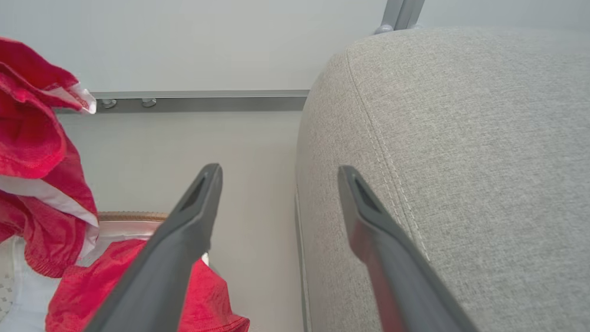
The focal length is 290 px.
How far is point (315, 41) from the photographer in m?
0.61

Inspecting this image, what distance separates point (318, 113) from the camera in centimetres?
33.0

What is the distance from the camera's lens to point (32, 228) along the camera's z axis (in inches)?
9.75

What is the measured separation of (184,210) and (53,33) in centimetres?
70.0

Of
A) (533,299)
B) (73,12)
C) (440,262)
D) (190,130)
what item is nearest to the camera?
(533,299)

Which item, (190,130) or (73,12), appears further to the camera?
(190,130)

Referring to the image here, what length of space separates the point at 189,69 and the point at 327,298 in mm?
568

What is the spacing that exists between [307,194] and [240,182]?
28.7 centimetres

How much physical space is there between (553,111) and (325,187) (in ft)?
0.60

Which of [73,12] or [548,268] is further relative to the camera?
[73,12]

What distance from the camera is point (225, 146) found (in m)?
0.66

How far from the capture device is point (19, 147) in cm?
19.2

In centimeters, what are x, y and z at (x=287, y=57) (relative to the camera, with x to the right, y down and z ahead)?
(-1.6, -24.1, 63.1)

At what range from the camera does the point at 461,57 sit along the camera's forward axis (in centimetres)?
28.1

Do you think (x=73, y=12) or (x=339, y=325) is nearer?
(x=339, y=325)

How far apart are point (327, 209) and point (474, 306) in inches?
5.09

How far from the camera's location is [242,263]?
0.49 m

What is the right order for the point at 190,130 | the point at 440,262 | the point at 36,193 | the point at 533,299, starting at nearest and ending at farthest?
the point at 533,299 < the point at 440,262 < the point at 36,193 < the point at 190,130

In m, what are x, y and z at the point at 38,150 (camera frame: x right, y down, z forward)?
(-0.195, -0.011, 0.199)

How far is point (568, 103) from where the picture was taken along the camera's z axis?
0.23 metres

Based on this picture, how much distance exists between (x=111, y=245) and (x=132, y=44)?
425 mm

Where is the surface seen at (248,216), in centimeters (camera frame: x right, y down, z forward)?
(-9.0, 9.7, 55.1)

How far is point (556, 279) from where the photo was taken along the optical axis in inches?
5.96
